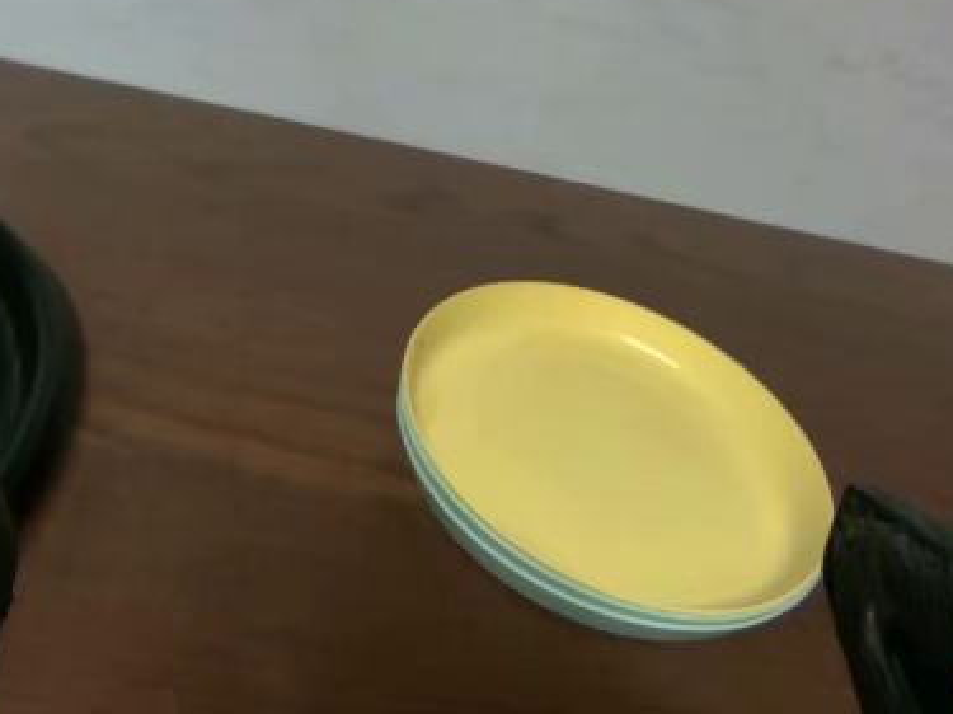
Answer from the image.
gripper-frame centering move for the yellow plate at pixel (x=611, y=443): right: 8.8 cm, down: 15.6 cm
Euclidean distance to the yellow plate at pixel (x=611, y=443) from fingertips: 28.8 cm
